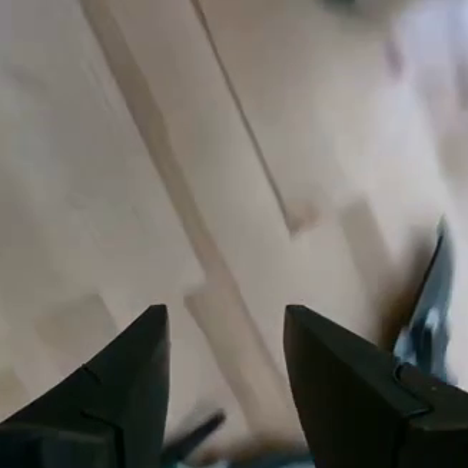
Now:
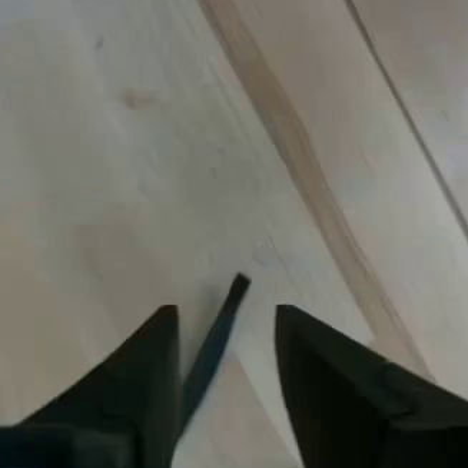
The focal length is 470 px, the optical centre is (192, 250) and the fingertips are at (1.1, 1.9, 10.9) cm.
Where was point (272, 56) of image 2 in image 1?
[138, 52]
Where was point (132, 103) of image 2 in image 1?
[17, 81]
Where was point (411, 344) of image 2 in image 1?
[237, 290]
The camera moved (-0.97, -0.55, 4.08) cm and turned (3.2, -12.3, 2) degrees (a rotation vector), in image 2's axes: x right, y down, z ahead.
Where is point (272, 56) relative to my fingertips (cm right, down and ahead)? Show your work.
Match in image 1: (138, 52)
Lens distortion: small
Corrected for the turn = (138, 52) rotated by (-3.2, 12.3, -2) degrees = (233, 83)
Parallax in x = 233 − 272 = -39 px
Pixels from centre = 233 − 192 = 41 px
Depth = (focal length × move right − pixels from centre × move ahead) ÷ parallax = (470 × (-0.97) − 41 × 4.08) ÷ (-39) = (-455.9 − 167.28) ÷ (-39) = -623.18 ÷ (-39) = 16.0 cm
Right of the camera = (x − centre x) × depth ÷ focal length = (272 − 192) × 16.0 ÷ 470 = 2.7 cm
Down from the camera = (y − centre y) × depth ÷ focal length = (56 − 250) × 16.0 ÷ 470 = -6.6 cm
Offset = (right, down, depth) − fingertips = (2.7, -6.6, 16.0) − (1.1, 1.9, 10.9) = (1.6, -8.5, 5.1) cm
If I closed now, would that point be between the fingertips? no
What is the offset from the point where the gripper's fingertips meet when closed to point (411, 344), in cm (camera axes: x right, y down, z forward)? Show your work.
Match in image 1: (237, 290)
Lens distortion: small
Corrected for the turn = (237, 290) rotated by (-3.2, 12.3, -2) degrees = (345, 316)
Parallax in x = 345 − 411 = -66 px
Pixels from centre = 345 − 192 = 153 px
Depth = (focal length × move right − pixels from centre × move ahead) ÷ parallax = (470 × (-0.97) − 153 × 4.08) ÷ (-66) = (-455.9 − 624.24) ÷ (-66) = -1080.14 ÷ (-66) = 16.4 cm
Right of the camera = (x − centre x) × depth ÷ focal length = (411 − 192) × 16.4 ÷ 470 = 7.6 cm
Down from the camera = (y − centre y) × depth ÷ focal length = (344 − 250) × 16.4 ÷ 470 = 3.3 cm
Offset = (right, down, depth) − fingertips = (7.6, 3.3, 16.4) − (1.1, 1.9, 10.9) = (6.5, 1.4, 5.5) cm
If I closed now, would that point be between the fingertips? no
